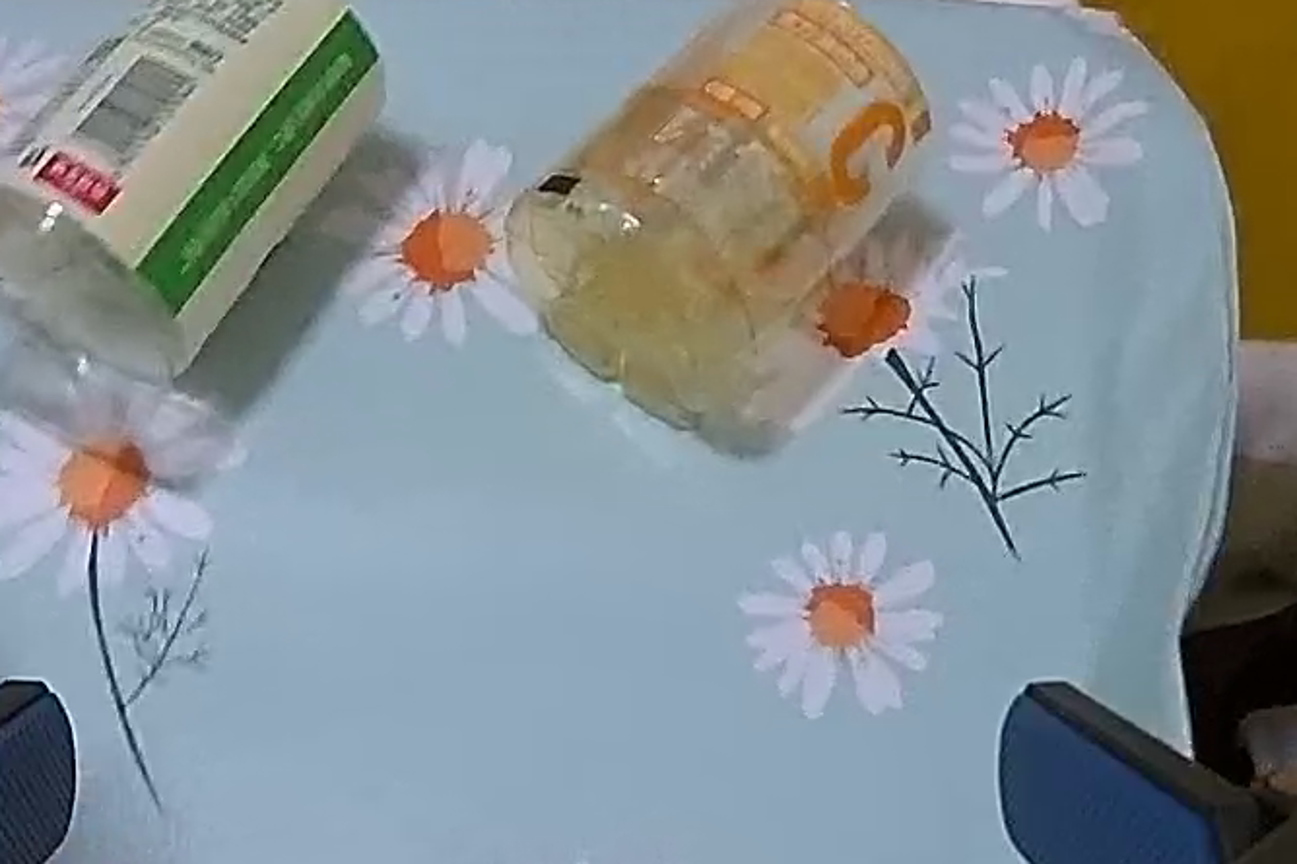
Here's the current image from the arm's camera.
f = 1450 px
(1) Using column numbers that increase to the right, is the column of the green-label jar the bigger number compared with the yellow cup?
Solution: no
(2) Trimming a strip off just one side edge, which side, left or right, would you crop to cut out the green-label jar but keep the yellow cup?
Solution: left
